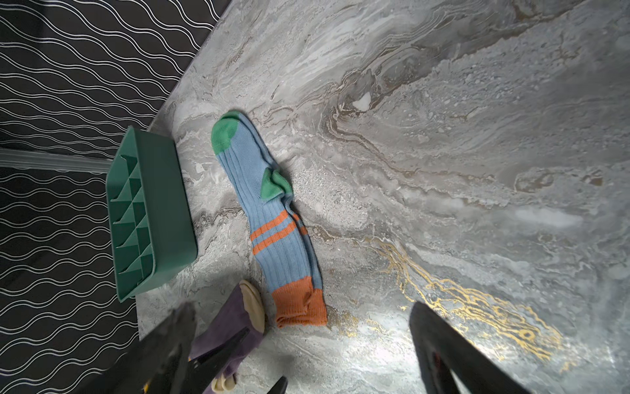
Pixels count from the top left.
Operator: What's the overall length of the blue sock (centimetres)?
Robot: 33.0 cm
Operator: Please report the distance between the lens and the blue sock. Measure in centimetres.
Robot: 31.6 cm
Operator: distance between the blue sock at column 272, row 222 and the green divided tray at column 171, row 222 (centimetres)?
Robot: 24.5 cm
